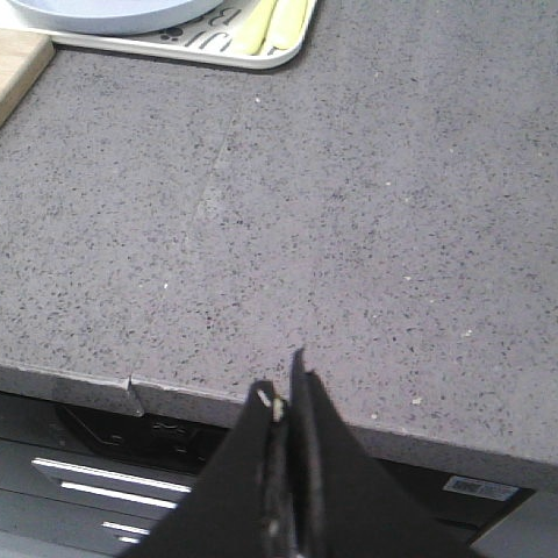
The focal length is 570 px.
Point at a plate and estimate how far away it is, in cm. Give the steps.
Position in the image: (119, 18)
Edges: (24, 17), (197, 17)
Size in pixels = 197 - 24 = 173 px
Actual size: about 13.2 cm
Distance from the camera = focal length * actual size / size in pixels = 570 * 13.2 / 173 = 43.5 cm
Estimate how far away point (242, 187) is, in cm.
36.1
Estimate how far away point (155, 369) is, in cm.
28.8
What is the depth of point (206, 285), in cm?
31.7
